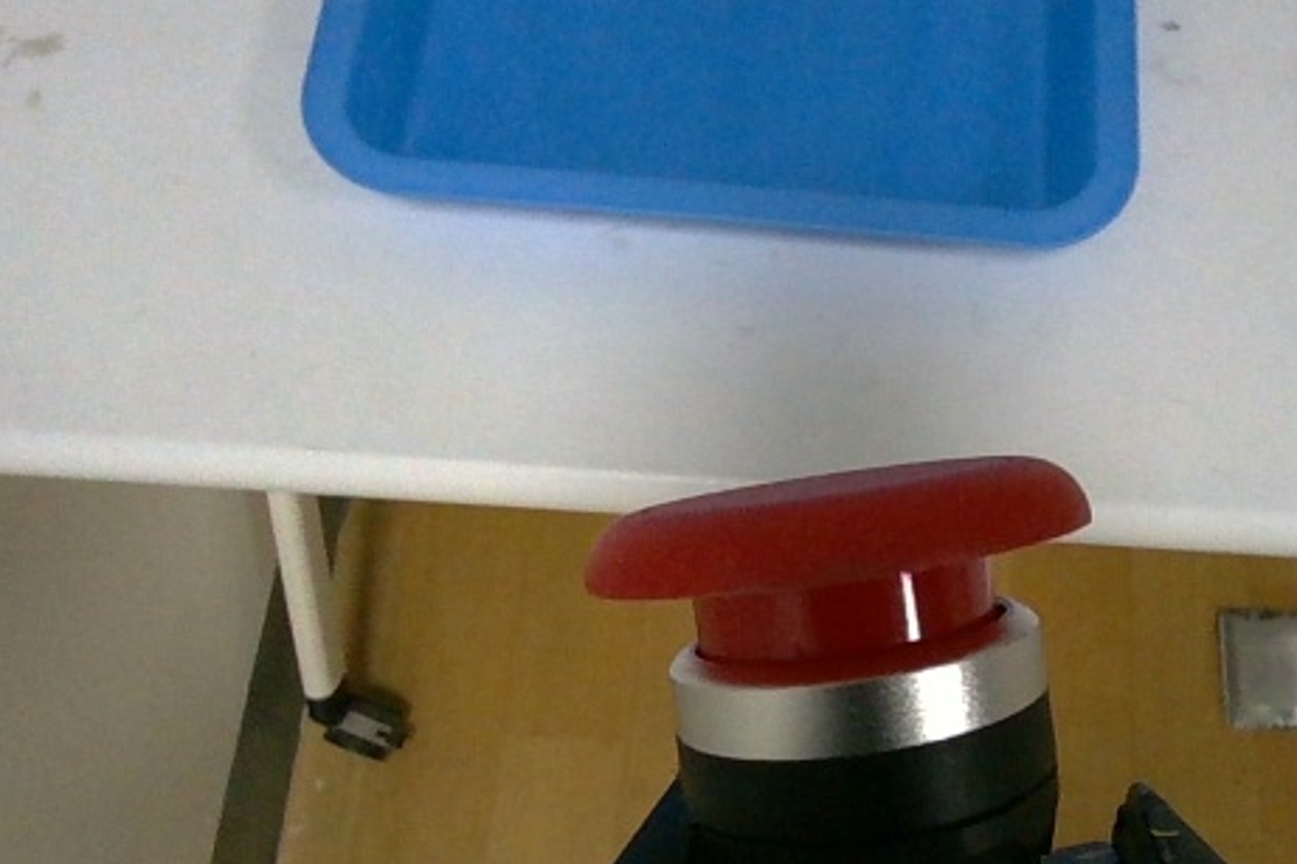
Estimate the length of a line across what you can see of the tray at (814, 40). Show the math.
Physical span: about 27.0 cm
Opposite edges: (313, 47), (1135, 47)
Span in the image = 1135 - 313 = 822 px
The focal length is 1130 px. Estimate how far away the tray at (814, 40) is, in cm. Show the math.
Distance = focal length * physical span / span in the image = 1130 * 27.0 / 822 = 37.1 cm
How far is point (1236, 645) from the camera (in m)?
1.207
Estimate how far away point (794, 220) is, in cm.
35.9
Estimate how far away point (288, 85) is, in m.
0.389
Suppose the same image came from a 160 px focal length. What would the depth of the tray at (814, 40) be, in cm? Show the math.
Distance = focal length * physical span / span in the image = 160 * 27.0 / 822 = 5.3 cm
